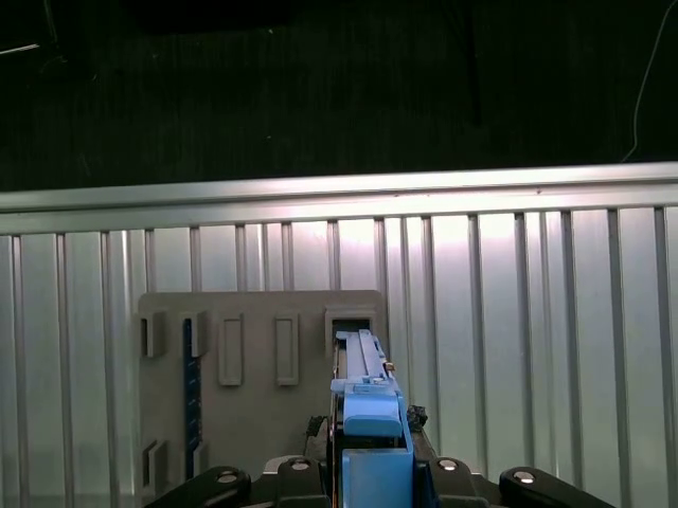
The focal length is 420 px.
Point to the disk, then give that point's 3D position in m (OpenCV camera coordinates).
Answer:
(368, 407), at (0.009, 0.047, 0.133)

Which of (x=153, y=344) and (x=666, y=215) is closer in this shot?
(x=153, y=344)

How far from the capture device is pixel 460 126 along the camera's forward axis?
1156 millimetres

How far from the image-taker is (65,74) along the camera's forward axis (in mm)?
1196

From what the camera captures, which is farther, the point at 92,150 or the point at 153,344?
the point at 92,150

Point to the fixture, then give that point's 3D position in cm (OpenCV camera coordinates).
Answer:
(254, 359), at (-7.0, 8.3, 34.7)

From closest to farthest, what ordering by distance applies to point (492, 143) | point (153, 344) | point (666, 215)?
point (153, 344)
point (666, 215)
point (492, 143)

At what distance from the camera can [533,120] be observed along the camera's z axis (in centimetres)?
115.4

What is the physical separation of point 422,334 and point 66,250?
1.034 feet

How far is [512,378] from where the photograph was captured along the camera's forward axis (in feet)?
1.158

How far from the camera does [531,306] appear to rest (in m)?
0.354

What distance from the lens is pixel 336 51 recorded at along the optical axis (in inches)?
45.94

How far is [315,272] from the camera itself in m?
0.356

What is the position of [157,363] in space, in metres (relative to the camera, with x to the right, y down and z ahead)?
(-0.153, 0.088, 0.350)

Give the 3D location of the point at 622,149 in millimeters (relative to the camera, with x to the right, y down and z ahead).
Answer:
(784, -302, 1147)

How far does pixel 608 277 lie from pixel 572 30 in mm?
1128

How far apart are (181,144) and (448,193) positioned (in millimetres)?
1022

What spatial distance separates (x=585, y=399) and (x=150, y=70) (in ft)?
4.250

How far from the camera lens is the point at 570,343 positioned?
0.352 metres
